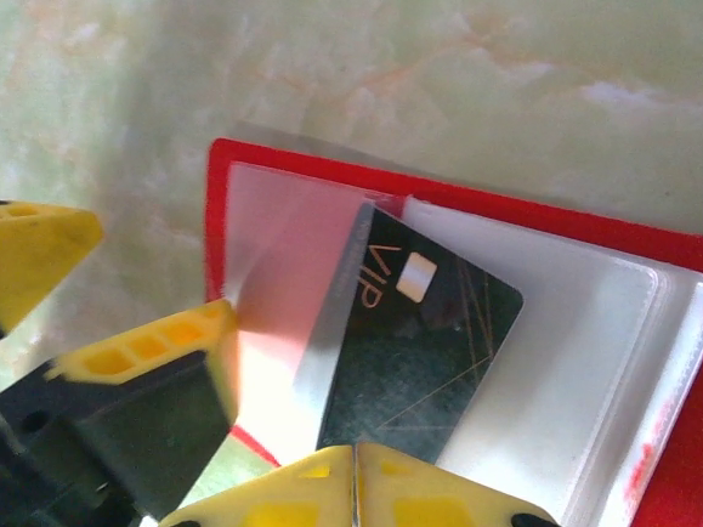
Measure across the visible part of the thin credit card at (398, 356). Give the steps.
Actual span ≈ 5.2 cm
Endpoints: (320, 313), (471, 396)
Span in pixels = sqrt((471 - 320)^2 + (396 - 313)^2) = 172 px
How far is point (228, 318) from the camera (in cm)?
16.1
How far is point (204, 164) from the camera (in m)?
0.182
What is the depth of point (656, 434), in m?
0.103
